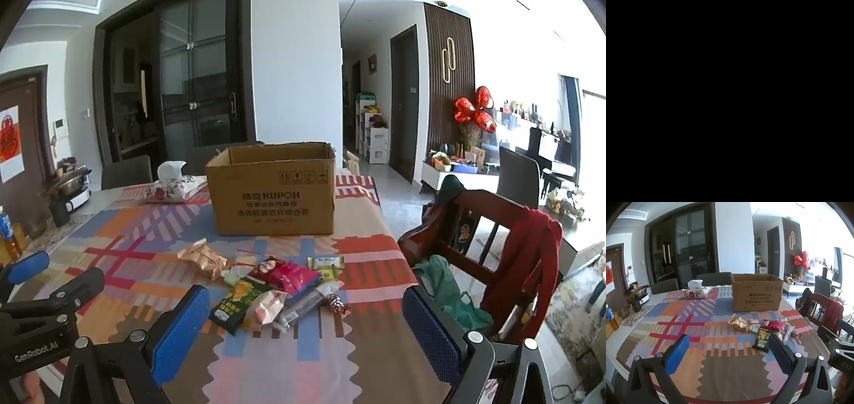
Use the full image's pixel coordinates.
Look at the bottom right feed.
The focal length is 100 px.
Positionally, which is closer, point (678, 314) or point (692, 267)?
point (678, 314)

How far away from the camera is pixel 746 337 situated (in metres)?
0.304

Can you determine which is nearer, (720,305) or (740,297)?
(740,297)

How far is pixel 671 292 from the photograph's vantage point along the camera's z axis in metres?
0.769

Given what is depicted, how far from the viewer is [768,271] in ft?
10.667

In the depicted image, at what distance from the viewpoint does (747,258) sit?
138.3 centimetres

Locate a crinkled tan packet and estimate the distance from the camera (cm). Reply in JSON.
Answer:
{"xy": [739, 323], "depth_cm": 32.3}

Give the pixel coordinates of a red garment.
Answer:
(833,314)

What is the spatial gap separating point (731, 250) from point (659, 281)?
1800 mm

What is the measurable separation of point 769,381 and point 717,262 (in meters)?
1.560

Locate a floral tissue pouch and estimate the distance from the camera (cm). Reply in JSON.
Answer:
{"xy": [697, 293], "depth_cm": 58.7}

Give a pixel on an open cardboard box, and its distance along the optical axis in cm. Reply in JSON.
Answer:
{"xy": [756, 294], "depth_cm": 38.9}

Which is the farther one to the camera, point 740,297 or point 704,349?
point 740,297

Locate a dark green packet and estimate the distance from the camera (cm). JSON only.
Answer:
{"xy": [761, 340], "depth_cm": 27.2}

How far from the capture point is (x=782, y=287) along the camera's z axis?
36.9 cm

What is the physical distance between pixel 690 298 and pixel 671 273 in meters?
2.486

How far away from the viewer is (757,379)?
176 millimetres

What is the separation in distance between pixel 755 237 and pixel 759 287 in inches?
193.75

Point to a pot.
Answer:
[637,292]

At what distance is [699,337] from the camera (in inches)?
12.49

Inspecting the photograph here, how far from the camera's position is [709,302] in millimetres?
554

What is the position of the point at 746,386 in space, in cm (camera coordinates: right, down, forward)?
(4.2, 18.5, 16.6)

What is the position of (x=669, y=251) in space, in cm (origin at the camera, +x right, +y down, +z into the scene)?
(-239.4, -226.2, 277.1)
